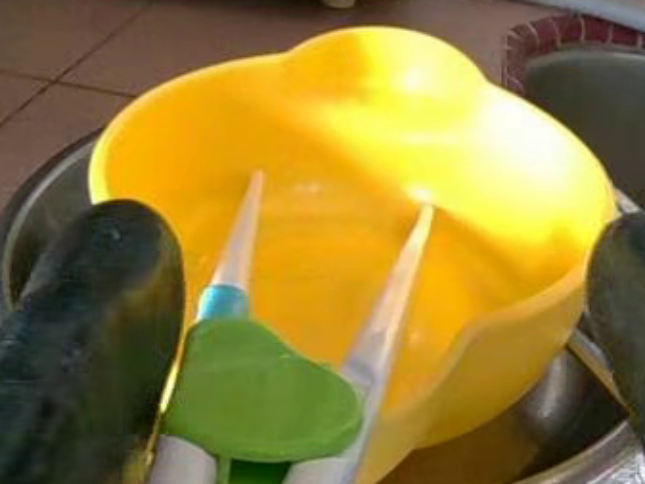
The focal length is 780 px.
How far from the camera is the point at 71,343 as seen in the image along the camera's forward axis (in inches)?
2.90

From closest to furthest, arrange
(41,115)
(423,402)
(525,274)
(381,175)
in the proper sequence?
(423,402) < (525,274) < (381,175) < (41,115)

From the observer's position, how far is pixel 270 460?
0.09 metres

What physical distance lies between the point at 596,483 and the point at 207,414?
0.08 metres

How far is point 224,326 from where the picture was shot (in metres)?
0.11

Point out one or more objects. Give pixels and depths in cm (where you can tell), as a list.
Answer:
- shallow steel dish [33, 245]
- green clip [263, 406]: 9.1 cm

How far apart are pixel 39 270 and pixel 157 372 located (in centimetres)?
1.8

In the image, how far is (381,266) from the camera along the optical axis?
0.20m

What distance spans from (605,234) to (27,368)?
71mm

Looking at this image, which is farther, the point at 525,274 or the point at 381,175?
the point at 381,175

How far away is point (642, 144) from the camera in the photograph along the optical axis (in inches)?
18.07

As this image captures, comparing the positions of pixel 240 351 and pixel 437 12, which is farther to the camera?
pixel 437 12

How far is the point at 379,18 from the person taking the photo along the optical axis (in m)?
0.40

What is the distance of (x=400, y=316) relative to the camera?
5.20 inches

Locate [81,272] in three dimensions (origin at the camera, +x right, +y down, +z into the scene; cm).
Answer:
(-2.6, 0.3, 8.4)

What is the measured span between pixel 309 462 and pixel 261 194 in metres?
0.12

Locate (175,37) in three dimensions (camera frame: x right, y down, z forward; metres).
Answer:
(-0.069, -0.096, 0.355)

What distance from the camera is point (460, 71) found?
0.677 feet
